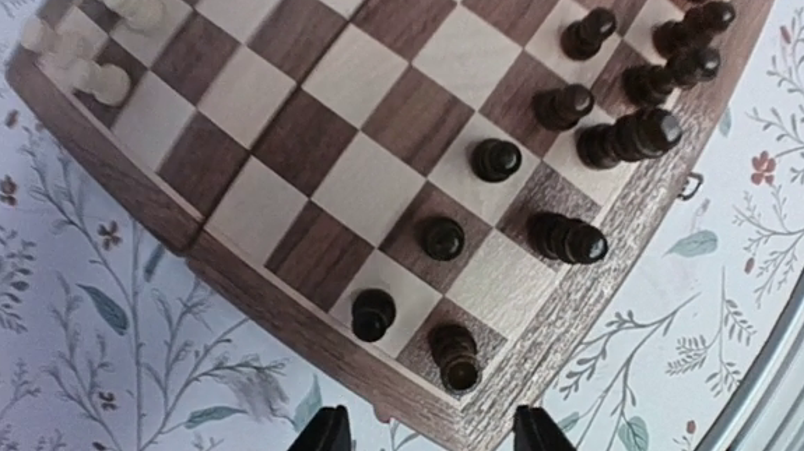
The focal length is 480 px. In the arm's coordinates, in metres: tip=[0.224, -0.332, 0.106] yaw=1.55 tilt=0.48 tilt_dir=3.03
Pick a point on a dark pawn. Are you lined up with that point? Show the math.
Dark pawn: pixel (582, 39)
Where the gripper would land: (422, 336)
Error right in the image ≈ 0.057 m
Error up in the image ≈ 0.107 m
Image right, in the arm's axes = (cos(yaw), sin(yaw)) = (cos(1.55), sin(1.55)) = (0.021, 1.000)
Image up, in the arm's axes = (-sin(yaw), cos(yaw)) = (-1.000, 0.021)
Move = error right × image right + error up × image up = 0.057 × (0.021, 1.000) + 0.107 × (-1.000, 0.021) = (-0.106, 0.059) m
Target = tip + move = (0.224, -0.332) + (-0.106, 0.059) = (0.118, -0.273) m
Distance to move = √((-0.106)² + 0.059²) = 0.121 m
Lined up (within 0.02 m)? 0.121 ≥ 0.02, so no
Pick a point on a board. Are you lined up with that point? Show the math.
Board: pixel (386, 9)
Where the gripper would land: (422, 336)
Error right in the image ≈ -0.015 m
Error up in the image ≈ 0.121 m
Image right, in the arm's axes = (cos(yaw), sin(yaw)) = (cos(1.55), sin(1.55)) = (0.021, 1.000)
Image up, in the arm's axes = (-sin(yaw), cos(yaw)) = (-1.000, 0.021)
Move = error right × image right + error up × image up = -0.015 × (0.021, 1.000) + 0.121 × (-1.000, 0.021) = (-0.121, -0.012) m
Target = tip + move = (0.224, -0.332) + (-0.121, -0.012) = (0.103, -0.344) m
Distance to move = √((-0.121)² + (-0.012)²) = 0.122 m
Lined up (within 0.02 m)? 0.122 ≥ 0.02, so no
